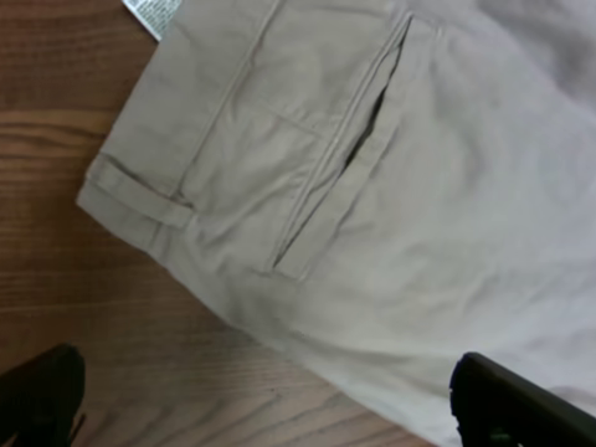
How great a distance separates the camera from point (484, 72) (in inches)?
8.77

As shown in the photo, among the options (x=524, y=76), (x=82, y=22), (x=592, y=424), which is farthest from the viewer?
(x=524, y=76)

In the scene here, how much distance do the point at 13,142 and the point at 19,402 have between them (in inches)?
6.40

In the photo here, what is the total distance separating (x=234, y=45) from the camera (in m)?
0.20

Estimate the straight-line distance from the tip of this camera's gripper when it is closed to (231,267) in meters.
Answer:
0.12

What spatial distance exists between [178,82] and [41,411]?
16.0cm

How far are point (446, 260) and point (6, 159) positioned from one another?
239mm

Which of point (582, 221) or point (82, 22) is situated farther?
point (582, 221)

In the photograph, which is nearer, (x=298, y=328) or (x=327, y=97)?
(x=327, y=97)

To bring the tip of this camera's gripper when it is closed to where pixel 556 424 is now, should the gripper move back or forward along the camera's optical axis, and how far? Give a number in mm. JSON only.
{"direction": "back", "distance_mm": 29}

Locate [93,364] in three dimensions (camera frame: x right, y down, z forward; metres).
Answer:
(-0.112, 0.077, 0.212)

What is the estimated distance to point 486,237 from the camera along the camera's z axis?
241 mm

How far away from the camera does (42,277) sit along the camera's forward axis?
199 millimetres

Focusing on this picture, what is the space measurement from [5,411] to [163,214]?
146 mm

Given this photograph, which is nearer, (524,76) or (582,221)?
(524,76)

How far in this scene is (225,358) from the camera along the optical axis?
0.739 ft

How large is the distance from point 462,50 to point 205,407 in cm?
24.3

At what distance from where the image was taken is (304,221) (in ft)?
0.72

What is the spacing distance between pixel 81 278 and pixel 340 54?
0.18 metres

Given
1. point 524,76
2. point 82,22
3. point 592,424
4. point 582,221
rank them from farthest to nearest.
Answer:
point 582,221 → point 524,76 → point 82,22 → point 592,424

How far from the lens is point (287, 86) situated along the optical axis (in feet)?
0.67

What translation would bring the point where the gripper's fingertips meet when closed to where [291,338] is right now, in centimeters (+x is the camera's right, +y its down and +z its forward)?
(0.3, 3.2, 13.5)

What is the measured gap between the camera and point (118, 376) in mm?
216

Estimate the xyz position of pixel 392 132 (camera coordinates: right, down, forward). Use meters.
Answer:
(0.050, -0.049, 0.219)

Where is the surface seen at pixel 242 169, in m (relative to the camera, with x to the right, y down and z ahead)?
(-0.029, -0.028, 0.208)

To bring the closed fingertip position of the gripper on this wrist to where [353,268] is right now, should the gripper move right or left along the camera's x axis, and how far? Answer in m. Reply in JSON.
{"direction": "right", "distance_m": 0.038}

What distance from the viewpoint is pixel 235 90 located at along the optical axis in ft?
0.66
